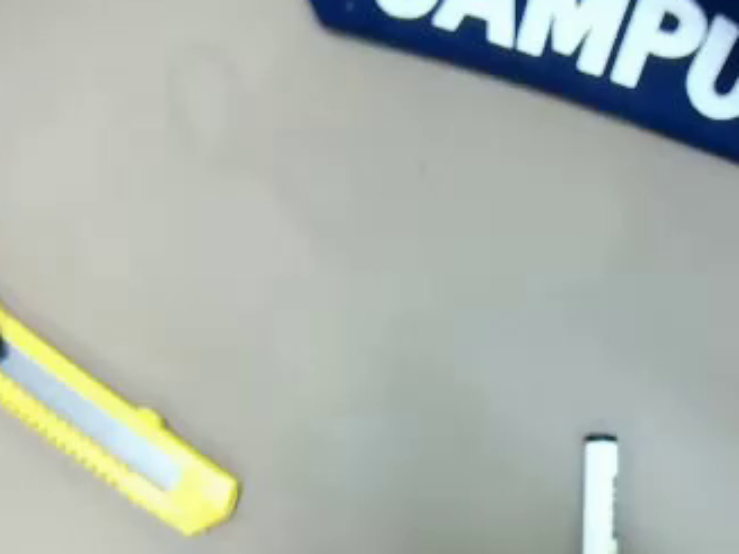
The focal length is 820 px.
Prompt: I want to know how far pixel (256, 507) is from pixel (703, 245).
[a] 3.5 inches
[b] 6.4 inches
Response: [b] 6.4 inches

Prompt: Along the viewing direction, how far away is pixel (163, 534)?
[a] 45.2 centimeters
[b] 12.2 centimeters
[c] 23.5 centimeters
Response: [c] 23.5 centimeters

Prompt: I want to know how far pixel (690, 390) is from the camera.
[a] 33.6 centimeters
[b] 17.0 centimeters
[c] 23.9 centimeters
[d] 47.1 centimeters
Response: [c] 23.9 centimeters

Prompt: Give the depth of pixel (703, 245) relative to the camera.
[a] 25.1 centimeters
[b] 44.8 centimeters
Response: [a] 25.1 centimeters

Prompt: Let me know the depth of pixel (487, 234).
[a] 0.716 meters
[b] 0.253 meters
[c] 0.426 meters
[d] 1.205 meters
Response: [b] 0.253 meters

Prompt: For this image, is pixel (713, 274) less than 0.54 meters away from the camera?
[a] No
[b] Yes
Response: [b] Yes

